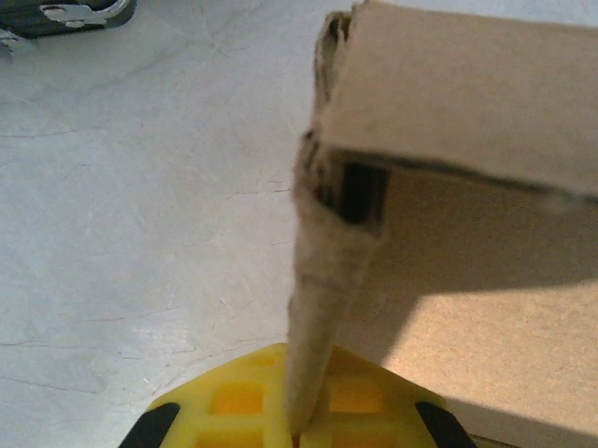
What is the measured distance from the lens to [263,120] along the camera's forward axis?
0.556 feet

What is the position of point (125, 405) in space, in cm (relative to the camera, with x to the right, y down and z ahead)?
(-9.0, 9.6, 19.4)

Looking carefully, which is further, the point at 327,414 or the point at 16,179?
the point at 16,179

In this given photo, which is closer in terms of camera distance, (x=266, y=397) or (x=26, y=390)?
(x=266, y=397)

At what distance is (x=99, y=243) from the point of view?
0.17m

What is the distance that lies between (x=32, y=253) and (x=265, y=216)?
4.23 inches

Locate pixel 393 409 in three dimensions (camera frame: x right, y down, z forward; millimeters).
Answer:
(17, 31, 62)

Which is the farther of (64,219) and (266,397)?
(64,219)

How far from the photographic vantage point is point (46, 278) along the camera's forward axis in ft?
0.55

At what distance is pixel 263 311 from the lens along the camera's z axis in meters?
0.20

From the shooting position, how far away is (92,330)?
0.18 metres

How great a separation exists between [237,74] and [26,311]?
5.81 inches

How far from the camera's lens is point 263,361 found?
80mm

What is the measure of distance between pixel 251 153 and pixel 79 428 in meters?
0.17

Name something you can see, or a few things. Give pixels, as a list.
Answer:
- upright cardboard wall [322,280]
- panel [458,93]
- metal latch [65,13]

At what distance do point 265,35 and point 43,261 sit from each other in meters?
0.14

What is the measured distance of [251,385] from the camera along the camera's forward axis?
0.07 metres

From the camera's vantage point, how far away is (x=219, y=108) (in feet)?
0.54
